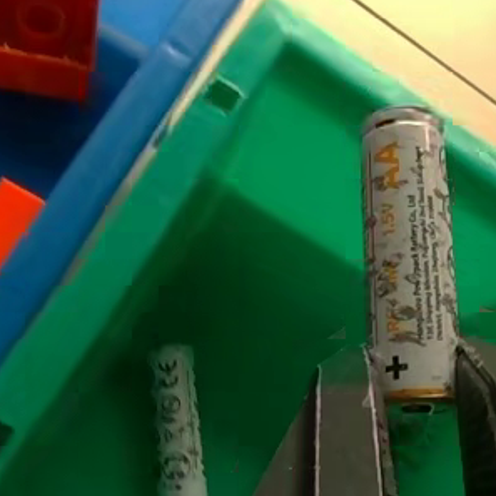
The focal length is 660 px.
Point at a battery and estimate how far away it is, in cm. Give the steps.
Position in the image: (415, 333)
Opposite edges: (364, 256), (451, 252)
Apparent size = sqrt((451 - 364)**2 + (256 - 252)**2) = 87 px
Real size ~ 1.4 cm
Distance from the camera = focal length * real size / apparent size = 660 * 1.4 / 87 = 10.6 cm
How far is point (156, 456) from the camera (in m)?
0.193
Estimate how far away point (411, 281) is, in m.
0.104
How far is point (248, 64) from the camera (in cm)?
15.2
